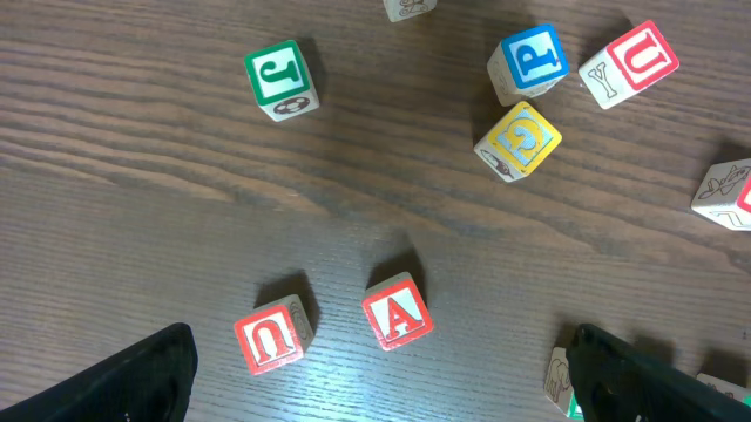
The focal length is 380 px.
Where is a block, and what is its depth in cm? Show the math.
Location: (637, 59)
Edges: (613, 42), (642, 89)
Apparent size = √((642 - 613)² + (89 - 42)²) = 55 px
True size ≈ 2.9 cm
Depth = focal length · true size / apparent size = 380 · 2.9 / 55 = 20.0 cm
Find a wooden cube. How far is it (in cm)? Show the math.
Location: (522, 140)
Edges: (498, 123), (539, 163)
Apparent size = √((539 - 498)² + (163 - 123)²) = 57 px
True size ≈ 3.0 cm
Depth = focal length · true size / apparent size = 380 · 3.0 / 57 = 20.0 cm
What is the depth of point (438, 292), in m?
0.228
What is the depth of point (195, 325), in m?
0.230
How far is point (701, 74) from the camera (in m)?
0.229
